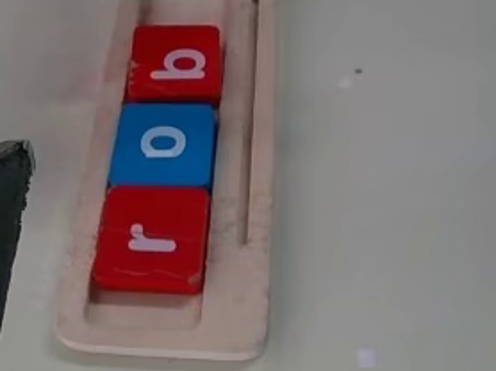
Horizontal centring requires the blue block at (x=165, y=141) to move toward the right.
In this shot, the vertical image direction of the blue block at (x=165, y=141) with respect to the wooden tray at (x=220, y=323) is up.
